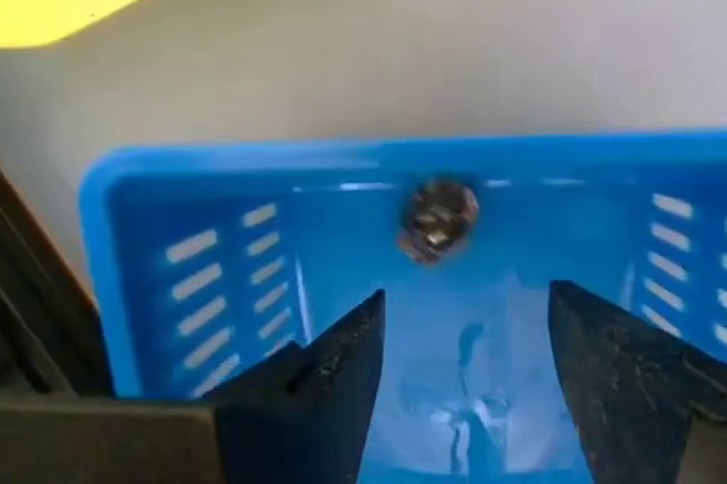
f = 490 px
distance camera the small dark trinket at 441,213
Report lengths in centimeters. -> ~11.3 centimeters
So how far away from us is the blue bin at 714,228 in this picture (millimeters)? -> ~91 millimeters
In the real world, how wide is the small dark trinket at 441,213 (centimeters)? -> ~2.1 centimeters
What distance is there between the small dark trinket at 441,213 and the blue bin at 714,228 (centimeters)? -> ~5.5 centimeters
